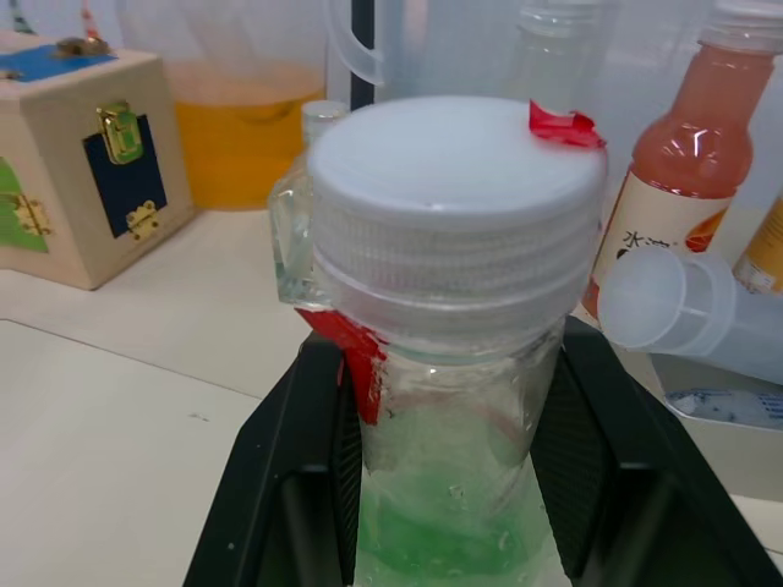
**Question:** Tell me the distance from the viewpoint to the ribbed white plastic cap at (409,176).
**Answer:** I'd estimate 2.3 in.

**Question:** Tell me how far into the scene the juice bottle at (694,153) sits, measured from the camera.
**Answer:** It's 10.6 in away.

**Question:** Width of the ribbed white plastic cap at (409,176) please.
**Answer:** I'd estimate 1.4 in.

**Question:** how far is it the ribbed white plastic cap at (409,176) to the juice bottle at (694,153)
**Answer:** Somewhere around 10.9 in.

